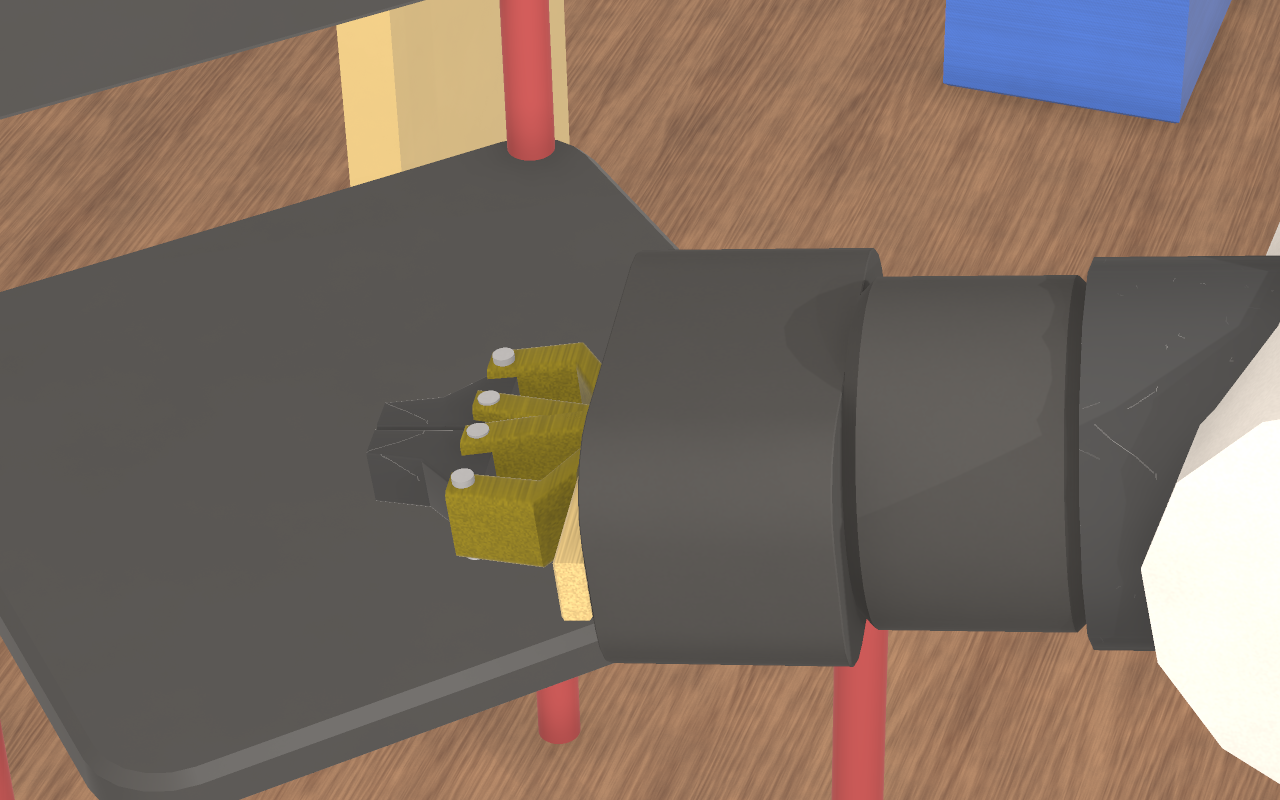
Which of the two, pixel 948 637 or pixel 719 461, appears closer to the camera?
pixel 719 461

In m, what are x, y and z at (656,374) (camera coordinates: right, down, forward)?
(0.003, -0.005, 0.658)

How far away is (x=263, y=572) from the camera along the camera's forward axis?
170.3cm

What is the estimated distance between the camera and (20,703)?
2.31 m

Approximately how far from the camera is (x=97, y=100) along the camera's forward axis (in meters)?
2.92

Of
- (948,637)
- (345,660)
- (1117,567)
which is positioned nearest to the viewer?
(1117,567)

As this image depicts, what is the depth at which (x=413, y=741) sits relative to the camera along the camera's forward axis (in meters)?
2.28

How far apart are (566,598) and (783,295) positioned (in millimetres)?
75

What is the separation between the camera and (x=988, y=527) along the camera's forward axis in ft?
2.10

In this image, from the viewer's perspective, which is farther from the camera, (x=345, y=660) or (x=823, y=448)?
(x=345, y=660)

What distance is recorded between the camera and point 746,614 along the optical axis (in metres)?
0.65

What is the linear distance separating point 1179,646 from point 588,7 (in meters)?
2.42

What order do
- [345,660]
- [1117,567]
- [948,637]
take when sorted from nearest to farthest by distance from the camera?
[1117,567] → [345,660] → [948,637]

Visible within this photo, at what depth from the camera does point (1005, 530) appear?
0.64m

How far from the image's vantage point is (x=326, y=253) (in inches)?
75.70

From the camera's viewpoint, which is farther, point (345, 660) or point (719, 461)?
point (345, 660)

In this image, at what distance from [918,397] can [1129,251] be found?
82.57 inches

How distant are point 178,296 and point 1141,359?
1.31 metres

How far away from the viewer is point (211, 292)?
6.218ft

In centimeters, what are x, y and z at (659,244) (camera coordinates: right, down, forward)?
(1.1, -8.7, 192.3)

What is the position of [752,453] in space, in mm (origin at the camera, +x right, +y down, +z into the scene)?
(21, 10, 638)

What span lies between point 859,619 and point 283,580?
3.455 ft

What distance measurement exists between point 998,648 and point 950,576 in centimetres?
170.6
